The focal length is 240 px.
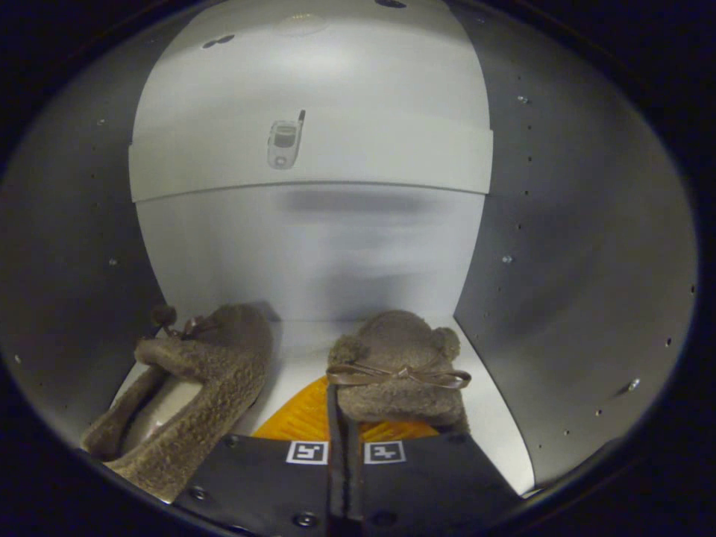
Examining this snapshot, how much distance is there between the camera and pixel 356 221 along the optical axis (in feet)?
0.67

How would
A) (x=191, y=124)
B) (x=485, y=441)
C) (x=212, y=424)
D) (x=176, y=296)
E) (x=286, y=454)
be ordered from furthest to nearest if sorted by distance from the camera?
(x=176, y=296)
(x=191, y=124)
(x=485, y=441)
(x=212, y=424)
(x=286, y=454)

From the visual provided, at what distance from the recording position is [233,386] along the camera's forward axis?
0.375 ft

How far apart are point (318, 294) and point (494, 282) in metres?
0.17

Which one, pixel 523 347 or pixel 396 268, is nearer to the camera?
pixel 523 347

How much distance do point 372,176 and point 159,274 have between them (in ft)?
0.82

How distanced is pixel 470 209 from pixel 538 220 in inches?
3.01

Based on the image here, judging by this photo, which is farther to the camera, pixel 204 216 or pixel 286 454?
pixel 204 216

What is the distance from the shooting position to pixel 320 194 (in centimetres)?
18.8

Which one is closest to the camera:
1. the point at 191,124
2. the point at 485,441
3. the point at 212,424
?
the point at 212,424

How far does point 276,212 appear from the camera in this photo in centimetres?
19.2

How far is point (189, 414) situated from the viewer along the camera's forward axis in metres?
0.08

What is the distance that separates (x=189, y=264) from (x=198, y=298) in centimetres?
4.9

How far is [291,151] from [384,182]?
0.08m

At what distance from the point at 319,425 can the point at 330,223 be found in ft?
0.56

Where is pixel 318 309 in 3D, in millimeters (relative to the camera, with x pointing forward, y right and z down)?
(247, -41, 49)

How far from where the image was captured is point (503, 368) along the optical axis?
0.16 meters

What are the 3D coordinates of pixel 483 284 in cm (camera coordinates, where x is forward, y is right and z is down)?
(20.7, 11.8, 1.6)

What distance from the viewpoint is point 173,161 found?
15.2cm

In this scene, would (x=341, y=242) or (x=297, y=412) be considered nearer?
(x=297, y=412)

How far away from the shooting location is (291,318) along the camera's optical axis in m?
0.25

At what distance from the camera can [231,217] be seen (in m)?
0.19

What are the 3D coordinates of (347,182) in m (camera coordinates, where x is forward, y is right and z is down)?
(0.185, -0.007, -0.079)
